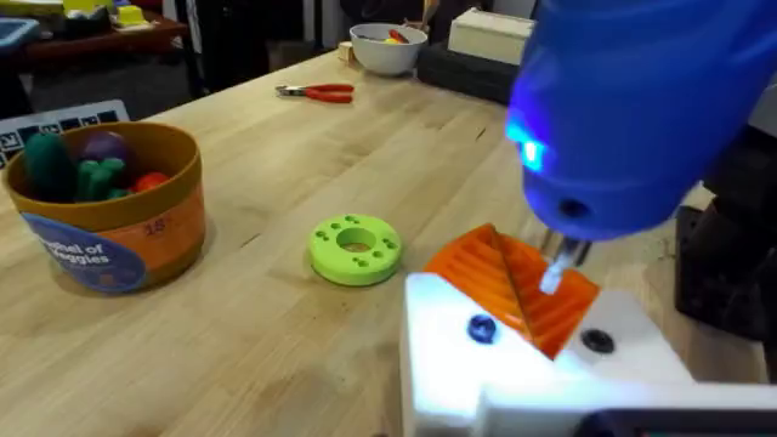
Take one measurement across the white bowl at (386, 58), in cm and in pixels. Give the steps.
Actual size ~ 12.4 cm
Edge pixels: (353, 49), (419, 49)
Size in the image = 419 - 353 = 66 px
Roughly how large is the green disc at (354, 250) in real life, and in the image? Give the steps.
Actual size ~ 8.5 cm
Edge pixels: (308, 250), (401, 250)
Size in the image = 401 - 308 = 93 px
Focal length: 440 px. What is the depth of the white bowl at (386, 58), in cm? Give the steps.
Distance from the camera = focal length * actual size / size in the image = 440 * 12.4 / 66 = 82.7 cm
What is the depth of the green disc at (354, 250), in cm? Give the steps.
Distance from the camera = focal length * actual size / size in the image = 440 * 8.5 / 93 = 40.2 cm
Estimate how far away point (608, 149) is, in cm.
8.4
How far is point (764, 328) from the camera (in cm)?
38.7
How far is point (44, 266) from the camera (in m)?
0.393
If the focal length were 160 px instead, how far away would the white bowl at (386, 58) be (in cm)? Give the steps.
Distance from the camera = focal length * actual size / size in the image = 160 * 12.4 / 66 = 30.1 cm
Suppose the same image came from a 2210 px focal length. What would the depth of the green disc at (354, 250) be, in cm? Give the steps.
Distance from the camera = focal length * actual size / size in the image = 2210 * 8.5 / 93 = 202.0 cm
